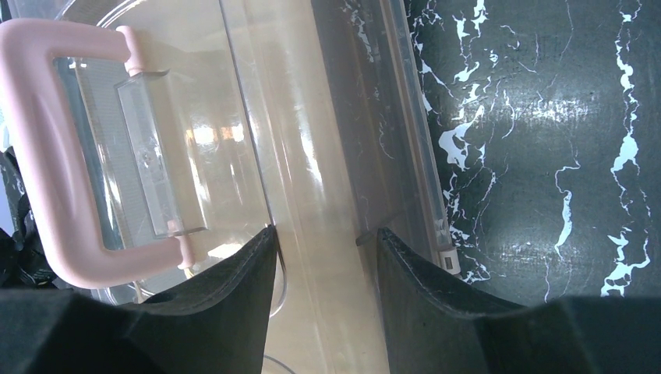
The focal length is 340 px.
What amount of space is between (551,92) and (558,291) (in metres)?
0.171

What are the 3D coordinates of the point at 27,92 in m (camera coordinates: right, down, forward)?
(-0.136, -0.044, 0.150)

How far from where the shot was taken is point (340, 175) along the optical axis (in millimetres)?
138

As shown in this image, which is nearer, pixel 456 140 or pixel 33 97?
pixel 33 97

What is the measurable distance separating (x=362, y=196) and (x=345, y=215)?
0.037 feet

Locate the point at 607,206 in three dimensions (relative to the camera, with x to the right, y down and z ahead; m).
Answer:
(0.221, 0.012, 0.267)

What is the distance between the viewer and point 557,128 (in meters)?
0.273

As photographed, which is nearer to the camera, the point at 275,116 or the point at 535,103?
the point at 275,116

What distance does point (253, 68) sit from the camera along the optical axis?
14.2 cm

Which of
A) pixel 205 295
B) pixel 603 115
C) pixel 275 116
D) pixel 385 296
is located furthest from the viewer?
pixel 603 115

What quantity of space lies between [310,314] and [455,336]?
104mm

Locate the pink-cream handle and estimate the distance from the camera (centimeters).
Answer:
(31, 156), 15.3 centimeters

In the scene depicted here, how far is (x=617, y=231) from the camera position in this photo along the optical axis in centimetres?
26.7

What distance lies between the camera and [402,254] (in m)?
0.108

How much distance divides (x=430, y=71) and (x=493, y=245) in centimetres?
16.9

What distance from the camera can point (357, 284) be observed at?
140 mm

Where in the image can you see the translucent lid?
[234,117]

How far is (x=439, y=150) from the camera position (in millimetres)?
315

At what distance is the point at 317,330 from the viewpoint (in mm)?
150
